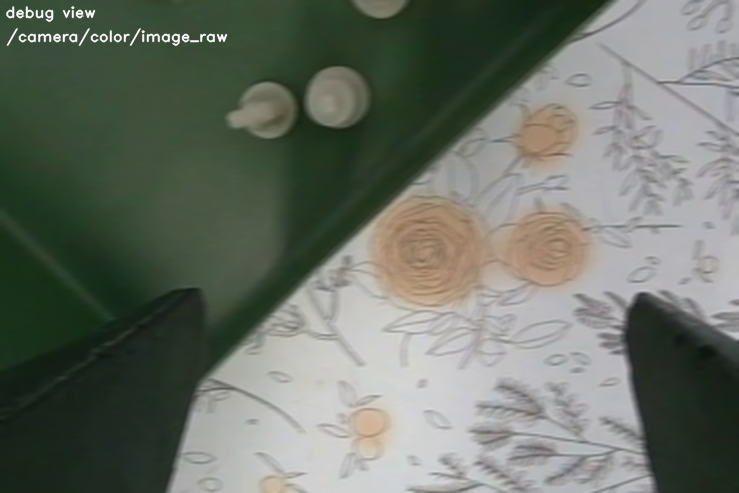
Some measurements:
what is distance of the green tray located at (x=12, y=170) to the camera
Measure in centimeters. 23.6 cm
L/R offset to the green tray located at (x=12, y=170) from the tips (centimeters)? 13.4 cm to the left
